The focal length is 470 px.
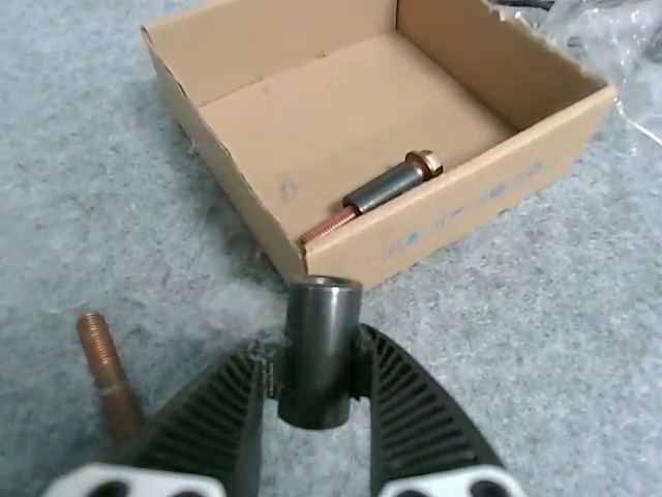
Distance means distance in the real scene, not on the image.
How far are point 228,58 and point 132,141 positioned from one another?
67mm

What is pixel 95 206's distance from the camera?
22.4 centimetres

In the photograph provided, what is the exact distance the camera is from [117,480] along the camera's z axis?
0.225 feet

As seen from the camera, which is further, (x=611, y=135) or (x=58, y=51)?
(x=58, y=51)

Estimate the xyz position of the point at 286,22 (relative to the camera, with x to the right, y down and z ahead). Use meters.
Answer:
(-0.031, -0.122, 0.252)

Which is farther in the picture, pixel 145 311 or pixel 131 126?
pixel 131 126

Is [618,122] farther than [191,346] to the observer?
Yes

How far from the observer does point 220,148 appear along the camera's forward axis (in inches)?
7.12

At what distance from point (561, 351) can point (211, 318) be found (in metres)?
0.140

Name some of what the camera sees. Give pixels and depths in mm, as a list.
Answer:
- black sleeve [318, 338]: 119 mm
- cardboard box [238, 72]: 257 mm

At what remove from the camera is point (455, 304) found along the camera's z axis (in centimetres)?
19.4

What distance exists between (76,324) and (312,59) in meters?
0.192

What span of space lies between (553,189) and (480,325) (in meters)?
0.088

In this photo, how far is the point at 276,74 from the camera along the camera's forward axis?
0.894 feet

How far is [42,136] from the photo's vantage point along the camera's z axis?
25.0cm

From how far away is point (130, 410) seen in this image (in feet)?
0.552

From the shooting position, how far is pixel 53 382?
0.579 feet

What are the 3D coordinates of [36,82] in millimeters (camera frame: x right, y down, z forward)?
(-180, -98, 274)
